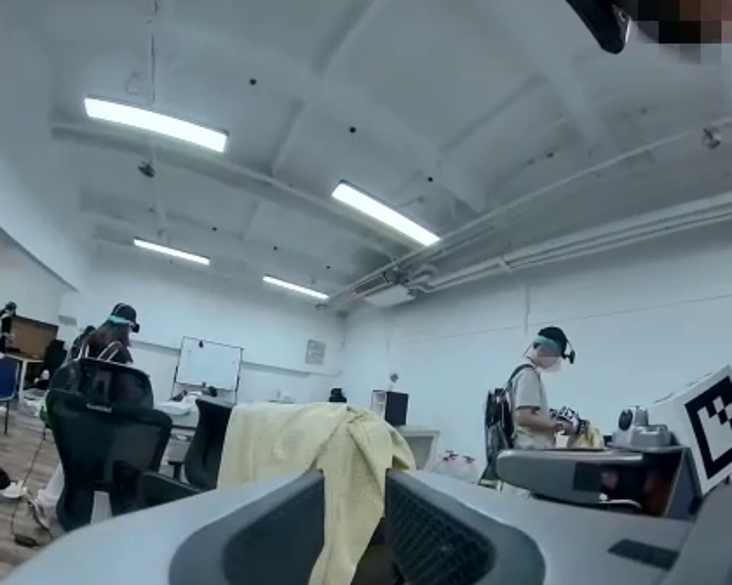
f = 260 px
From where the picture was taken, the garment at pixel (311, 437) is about 0.26 metres away.
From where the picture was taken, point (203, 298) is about 4.86 metres away.
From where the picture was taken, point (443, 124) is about 2.61 metres away.
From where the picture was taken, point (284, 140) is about 2.80 metres away.
